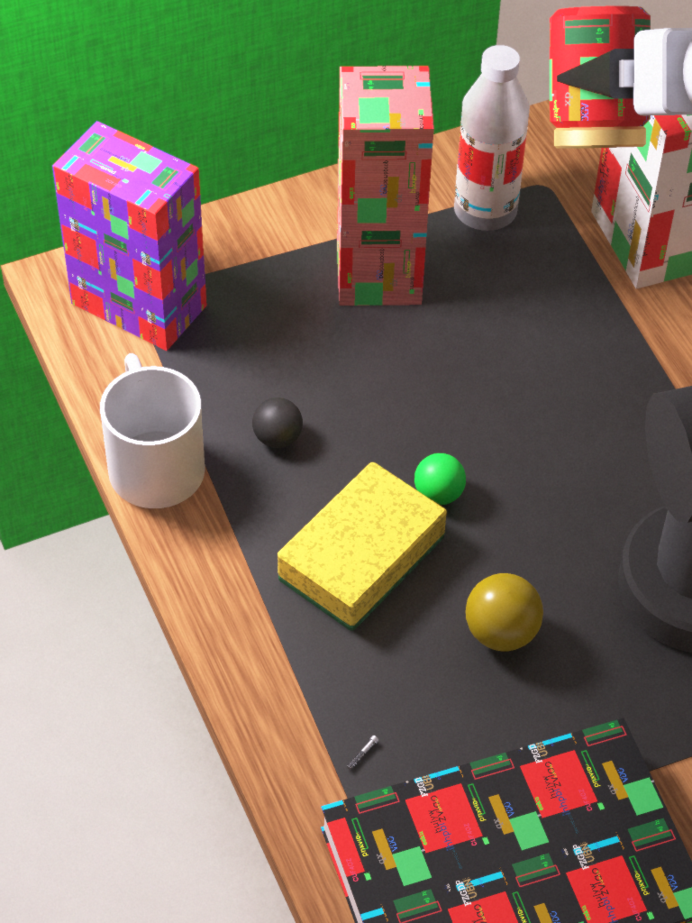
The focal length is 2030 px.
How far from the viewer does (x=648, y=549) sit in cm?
151.2

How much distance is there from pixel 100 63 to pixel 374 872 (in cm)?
90.0

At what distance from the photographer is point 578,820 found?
1.379 meters

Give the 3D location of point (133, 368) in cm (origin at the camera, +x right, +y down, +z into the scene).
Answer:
(-16.3, -7.2, 156.2)

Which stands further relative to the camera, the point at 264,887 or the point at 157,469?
the point at 264,887

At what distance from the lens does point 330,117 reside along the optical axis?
2.108 m

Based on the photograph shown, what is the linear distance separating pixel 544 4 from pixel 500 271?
1.439 m

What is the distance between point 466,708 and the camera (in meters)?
1.467

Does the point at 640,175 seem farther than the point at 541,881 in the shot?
Yes

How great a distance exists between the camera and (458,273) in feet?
5.652

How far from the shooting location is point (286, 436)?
1.583 meters

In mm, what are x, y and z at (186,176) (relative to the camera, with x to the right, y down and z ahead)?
(-123, -220, 1561)

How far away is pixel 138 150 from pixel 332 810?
540 millimetres

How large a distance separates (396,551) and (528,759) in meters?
0.194

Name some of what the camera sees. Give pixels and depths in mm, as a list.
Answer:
- box (383, 184): 1585 mm
- jar (583, 106): 1476 mm

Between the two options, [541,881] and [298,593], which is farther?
[298,593]

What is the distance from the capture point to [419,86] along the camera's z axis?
1.565 m

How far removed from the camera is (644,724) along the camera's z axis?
1462 mm
